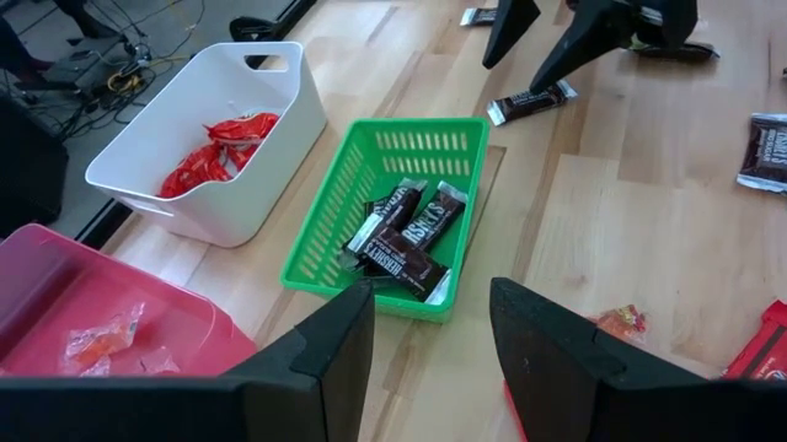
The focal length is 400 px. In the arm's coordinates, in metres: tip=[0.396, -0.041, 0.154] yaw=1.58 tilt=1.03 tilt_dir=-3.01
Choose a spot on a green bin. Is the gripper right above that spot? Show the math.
Green bin: pixel (412, 221)
Where the gripper would land: (471, 420)
Offset right in the image ≈ -0.028 m
Offset up in the image ≈ 0.138 m
Image right, in the arm's axes = (cos(yaw), sin(yaw)) = (cos(1.58), sin(1.58)) = (-0.009, 1.000)
Image up, in the arm's axes = (-sin(yaw), cos(yaw)) = (-1.000, -0.009)
Move = offset right × image right + offset up × image up = -0.028 × (-0.009, 1.000) + 0.138 × (-1.000, -0.009) = (-0.138, -0.029) m
New position = tip + move = (0.396, -0.041) + (-0.138, -0.029) = (0.258, -0.070) m
Distance to move = √((-0.138)² + (-0.029)²) = 0.141 m
Lined up (within 0.02 m)? 0.141 ≥ 0.02, so no
